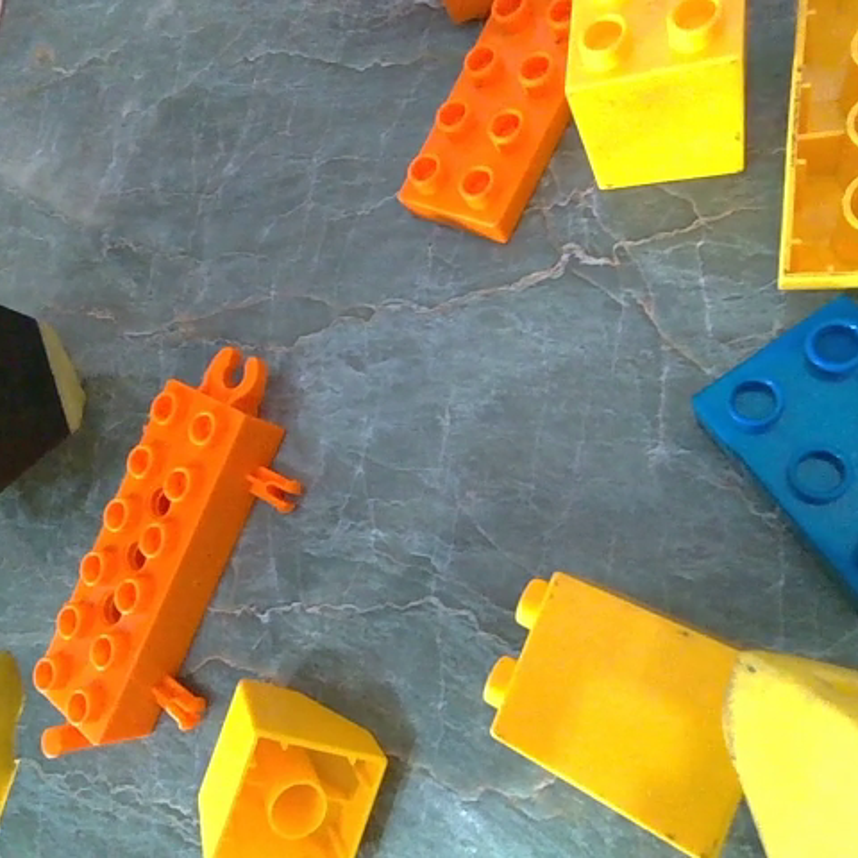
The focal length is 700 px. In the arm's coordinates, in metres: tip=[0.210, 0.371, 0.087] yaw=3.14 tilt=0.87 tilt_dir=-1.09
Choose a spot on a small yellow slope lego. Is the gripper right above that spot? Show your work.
Small yellow slope lego: pixel (290, 783)
Where the gripper would land: (487, 670)
Gap right in the picture ≈ -0.048 m
Gap up in the picture ≈ -0.024 m
Picture right, in the arm's axes = (cos(yaw), sin(yaw)) = (cos(3.14), sin(3.14)) = (-1.000, 0.002)
Picture up, in the arm's axes = (-sin(yaw), cos(yaw)) = (-0.002, -1.000)
Move = gap right · picture right + gap up · picture up = -0.048 · (-1.000, 0.002) + (-0.024) · (-0.002, -1.000) = (0.048, 0.024) m
Target = tip + move = (0.210, 0.371) + (0.048, 0.024) = (0.258, 0.395) m
Distance to move = √(0.048² + 0.024²) = 0.054 m
Lined up (within 0.02 m)? 0.054 ≥ 0.02, so no
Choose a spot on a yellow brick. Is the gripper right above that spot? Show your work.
Yellow brick: pixel (614, 724)
Where the gripper would land: (487, 670)
Gap right in the picture ≈ 0.023 m
Gap up in the picture ≈ -0.008 m
Picture right, in the arm's axes = (cos(yaw), sin(yaw)) = (cos(3.14), sin(3.14)) = (-1.000, 0.002)
Picture up, in the arm's axes = (-sin(yaw), cos(yaw)) = (-0.002, -1.000)
Move = gap right · picture right + gap up · picture up = 0.023 · (-1.000, 0.002) + (-0.008) · (-0.002, -1.000) = (-0.023, 0.008) m
Target = tip + move = (0.210, 0.371) + (-0.023, 0.008) = (0.187, 0.379) m
Distance to move = √((-0.023)² + 0.008²) = 0.024 m
Lined up (within 0.02 m)? 0.024 ≥ 0.02, so no
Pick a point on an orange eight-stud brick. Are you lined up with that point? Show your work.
Orange eight-stud brick: pixel (494, 122)
Where the gripper would land: (487, 670)
Gap right in the picture ≈ 0.005 m
Gap up in the picture ≈ 0.129 m
Picture right, in the arm's axes = (cos(yaw), sin(yaw)) = (cos(3.14), sin(3.14)) = (-1.000, 0.002)
Picture up, in the arm's axes = (-sin(yaw), cos(yaw)) = (-0.002, -1.000)
Move = gap right · picture right + gap up · picture up = 0.005 · (-1.000, 0.002) + 0.129 · (-0.002, -1.000) = (-0.005, -0.129) m
Target = tip + move = (0.210, 0.371) + (-0.005, -0.129) = (0.205, 0.242) m
Distance to move = √((-0.005)² + (-0.129)²) = 0.129 m
Lined up (within 0.02 m)? 0.129 ≥ 0.02, so no
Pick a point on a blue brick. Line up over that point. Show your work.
Blue brick: pixel (828, 449)
Where the gripper would land: (487, 670)
Gap right in the picture ≈ 0.060 m
Gap up in the picture ≈ 0.036 m
Picture right, in the arm's axes = (cos(yaw), sin(yaw)) = (cos(3.14), sin(3.14)) = (-1.000, 0.002)
Picture up, in the arm's axes = (-sin(yaw), cos(yaw)) = (-0.002, -1.000)
Move = gap right · picture right + gap up · picture up = 0.060 · (-1.000, 0.002) + 0.036 · (-0.002, -1.000) = (-0.060, -0.036) m
Target = tip + move = (0.210, 0.371) + (-0.060, -0.036) = (0.150, 0.335) m
Distance to move = √((-0.060)² + (-0.036)²) = 0.070 m
Lined up before the move (within 0.02 m)? 0.070 ≥ 0.02, so no
